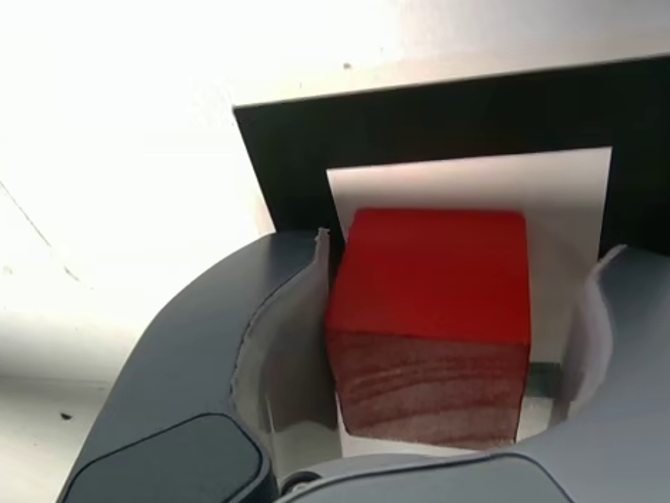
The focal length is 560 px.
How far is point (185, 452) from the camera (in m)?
0.07
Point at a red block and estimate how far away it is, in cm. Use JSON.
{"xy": [427, 325], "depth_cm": 10.7}
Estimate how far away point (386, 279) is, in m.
0.12
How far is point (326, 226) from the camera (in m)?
0.14
